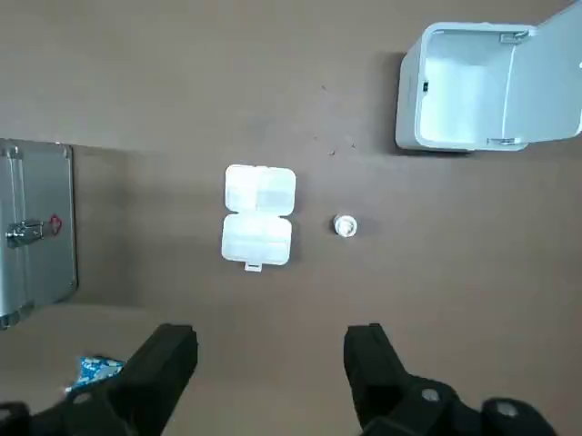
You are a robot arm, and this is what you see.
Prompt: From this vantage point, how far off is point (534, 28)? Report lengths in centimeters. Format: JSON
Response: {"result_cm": 41.9}

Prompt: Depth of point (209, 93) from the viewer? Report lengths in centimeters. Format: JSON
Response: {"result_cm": 55.0}

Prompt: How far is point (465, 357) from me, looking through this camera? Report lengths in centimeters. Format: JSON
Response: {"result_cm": 61.0}

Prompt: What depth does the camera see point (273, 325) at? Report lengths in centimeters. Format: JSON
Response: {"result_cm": 60.9}

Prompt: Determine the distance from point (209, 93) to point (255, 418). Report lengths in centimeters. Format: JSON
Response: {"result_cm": 57.2}

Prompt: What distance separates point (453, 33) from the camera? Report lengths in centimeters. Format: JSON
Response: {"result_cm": 45.3}

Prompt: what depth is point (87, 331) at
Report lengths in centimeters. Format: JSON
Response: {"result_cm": 61.8}

